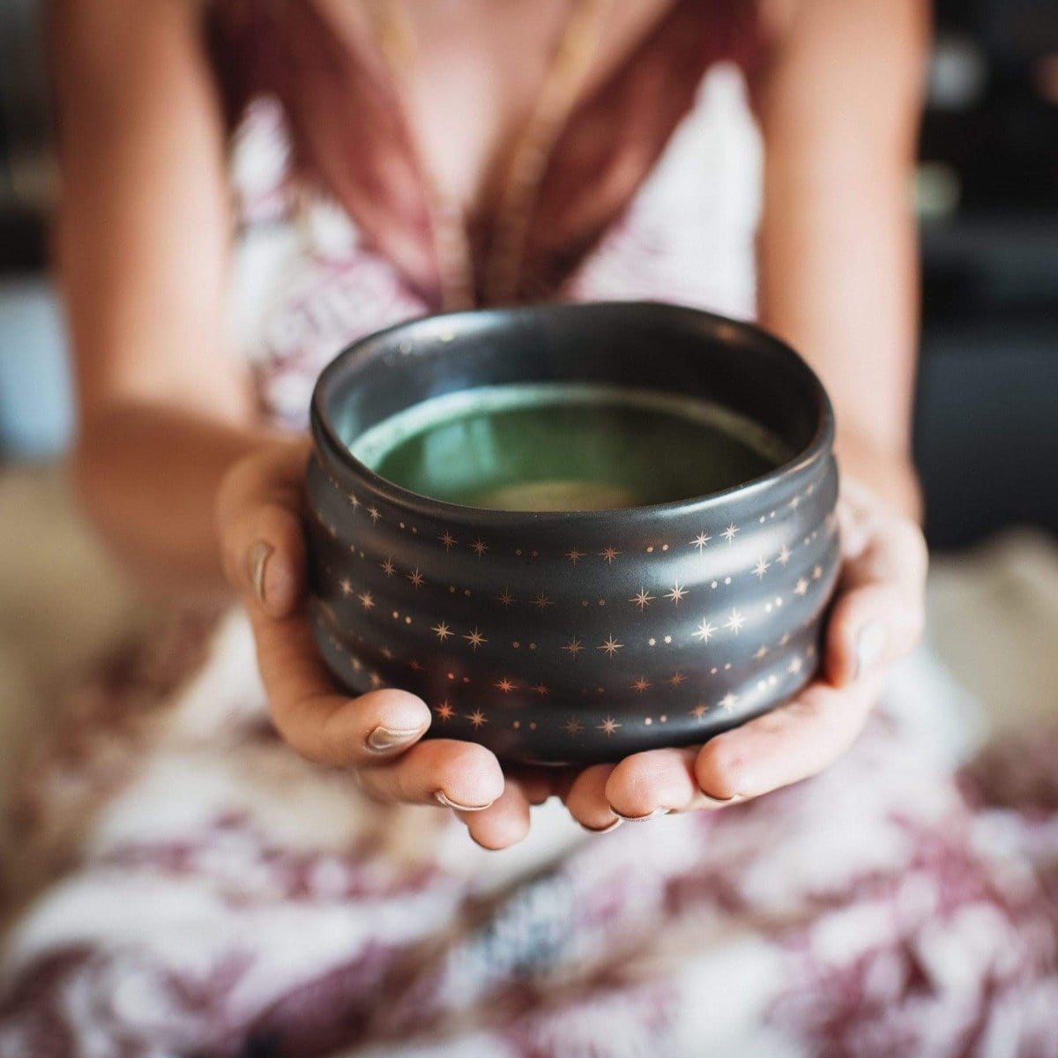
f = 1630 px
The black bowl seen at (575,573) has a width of one hundred twenty-one millimetres.
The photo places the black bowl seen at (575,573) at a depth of three hundred fifty-six millimetres.
